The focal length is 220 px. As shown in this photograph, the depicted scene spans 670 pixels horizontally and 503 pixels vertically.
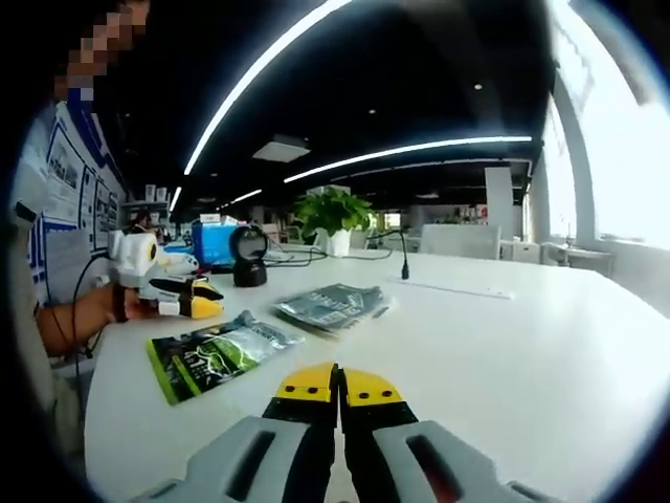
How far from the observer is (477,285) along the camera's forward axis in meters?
0.442

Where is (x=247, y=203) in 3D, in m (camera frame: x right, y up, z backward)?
(-2.712, 1.482, -5.461)

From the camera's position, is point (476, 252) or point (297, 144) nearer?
point (476, 252)

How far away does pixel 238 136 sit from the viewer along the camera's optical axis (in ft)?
11.004

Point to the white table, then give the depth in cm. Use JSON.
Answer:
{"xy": [503, 347], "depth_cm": 18.3}

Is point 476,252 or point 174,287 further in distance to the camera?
point 476,252

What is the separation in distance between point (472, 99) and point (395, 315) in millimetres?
3288

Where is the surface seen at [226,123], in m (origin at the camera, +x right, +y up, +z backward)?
(-2.037, 2.279, -2.812)

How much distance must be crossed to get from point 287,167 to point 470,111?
4162mm

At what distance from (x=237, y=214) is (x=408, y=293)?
607.2 cm

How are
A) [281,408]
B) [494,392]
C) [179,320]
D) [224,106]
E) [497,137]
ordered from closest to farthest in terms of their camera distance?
1. [281,408]
2. [494,392]
3. [179,320]
4. [224,106]
5. [497,137]

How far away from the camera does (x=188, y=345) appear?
0.185m

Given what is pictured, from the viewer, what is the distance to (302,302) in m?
0.331

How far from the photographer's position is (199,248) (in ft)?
2.233

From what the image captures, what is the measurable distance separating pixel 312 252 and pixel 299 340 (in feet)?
2.967

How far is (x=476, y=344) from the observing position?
201 mm

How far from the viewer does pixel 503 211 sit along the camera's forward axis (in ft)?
13.578

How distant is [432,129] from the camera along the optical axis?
311.1 centimetres
